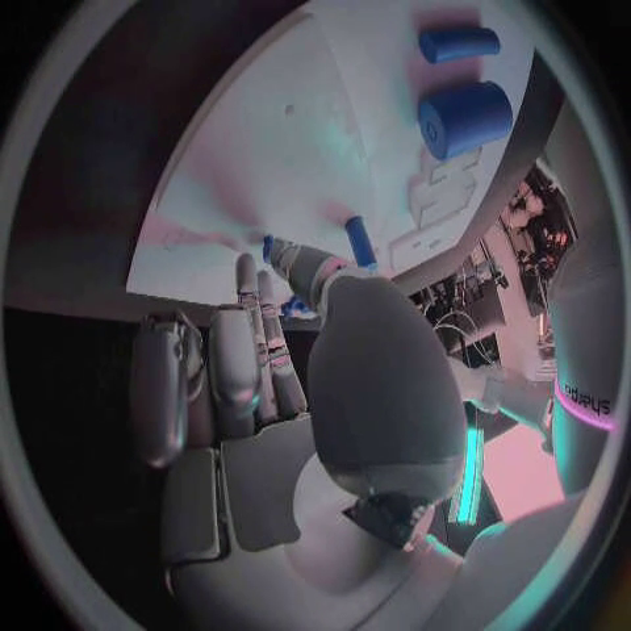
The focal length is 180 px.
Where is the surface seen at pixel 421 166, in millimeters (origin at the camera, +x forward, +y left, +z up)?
(111, -93, 99)

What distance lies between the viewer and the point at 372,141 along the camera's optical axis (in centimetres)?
9.0

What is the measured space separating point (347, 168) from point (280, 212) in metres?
0.056

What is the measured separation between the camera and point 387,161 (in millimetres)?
104

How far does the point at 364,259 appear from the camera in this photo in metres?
0.128

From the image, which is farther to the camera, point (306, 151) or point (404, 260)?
point (404, 260)

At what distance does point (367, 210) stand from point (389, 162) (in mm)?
47

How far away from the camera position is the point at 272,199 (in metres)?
0.112

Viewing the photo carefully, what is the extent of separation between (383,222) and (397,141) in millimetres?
85

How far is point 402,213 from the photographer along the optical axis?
0.165m

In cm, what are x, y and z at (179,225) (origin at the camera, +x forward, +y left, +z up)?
(9.8, 9.2, 5.0)

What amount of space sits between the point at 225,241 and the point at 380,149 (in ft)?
0.431

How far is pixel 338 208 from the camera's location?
0.456 ft

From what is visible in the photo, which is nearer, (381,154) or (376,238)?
(381,154)

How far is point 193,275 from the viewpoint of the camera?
153 mm

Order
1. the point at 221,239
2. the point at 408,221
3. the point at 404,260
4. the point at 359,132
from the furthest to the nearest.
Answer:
the point at 404,260 → the point at 408,221 → the point at 221,239 → the point at 359,132

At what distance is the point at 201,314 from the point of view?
0.815 feet

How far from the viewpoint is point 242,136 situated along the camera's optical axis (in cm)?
7.0

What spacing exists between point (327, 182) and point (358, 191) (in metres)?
0.030

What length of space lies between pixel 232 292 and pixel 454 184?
267 mm

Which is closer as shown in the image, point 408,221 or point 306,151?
point 306,151

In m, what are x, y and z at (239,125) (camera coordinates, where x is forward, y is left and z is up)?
(0.064, 0.035, 0.075)

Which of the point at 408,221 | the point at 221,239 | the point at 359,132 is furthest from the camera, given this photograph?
the point at 408,221
